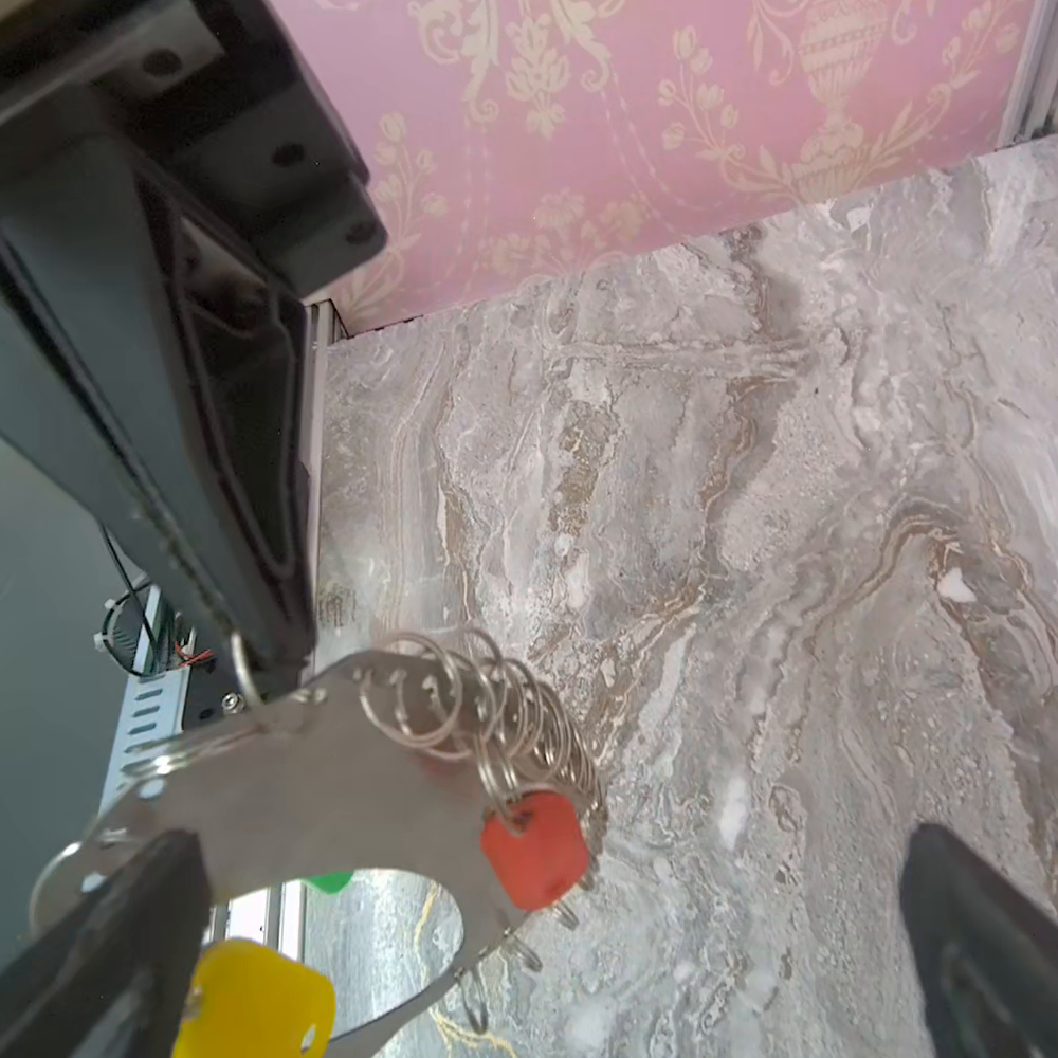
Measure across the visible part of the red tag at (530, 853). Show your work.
True span ≈ 2.2 cm
Edges: (494, 871), (581, 828)
Span in pixels = √((581 - 494)² + (871 - 828)²) = 97 px
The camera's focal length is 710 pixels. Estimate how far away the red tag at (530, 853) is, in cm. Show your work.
Distance = focal length · true span / span in pixels = 710 · 2.2 / 97 = 16.1 cm
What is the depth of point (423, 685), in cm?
13.8
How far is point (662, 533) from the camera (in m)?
0.470
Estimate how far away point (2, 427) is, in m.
0.112
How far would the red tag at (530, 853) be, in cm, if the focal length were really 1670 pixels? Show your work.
Distance = focal length · true span / span in pixels = 1670 · 2.2 / 97 = 37.9 cm
